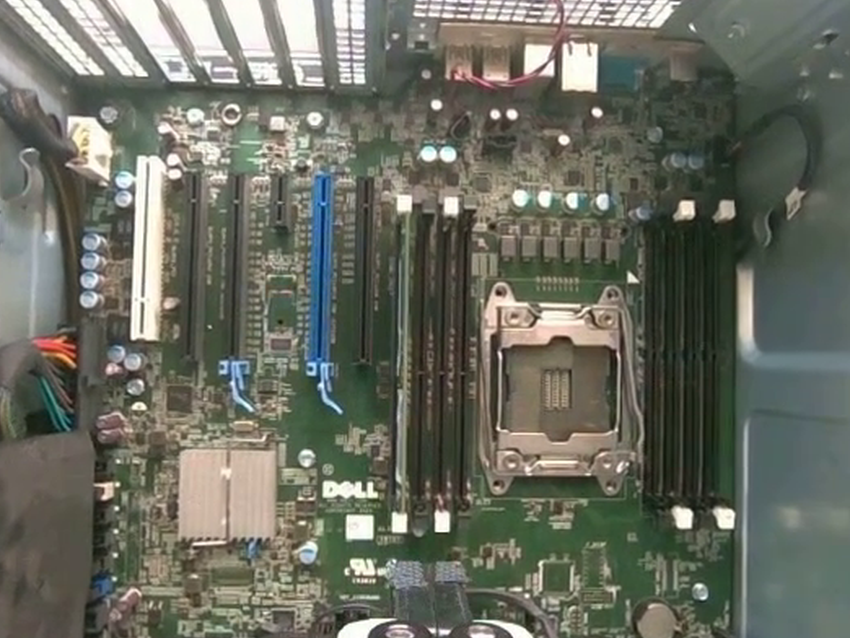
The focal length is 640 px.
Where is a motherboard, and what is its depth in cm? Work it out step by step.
Location: (375, 321)
Edge pixels: (105, 367), (655, 367)
Size in pixels = 655 - 105 = 550 px
Real size: about 26.5 cm
Depth = focal length * real size / size in pixels = 640 * 26.5 / 550 = 30.8 cm
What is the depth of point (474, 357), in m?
0.316
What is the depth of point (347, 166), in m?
0.317
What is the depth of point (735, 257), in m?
0.324
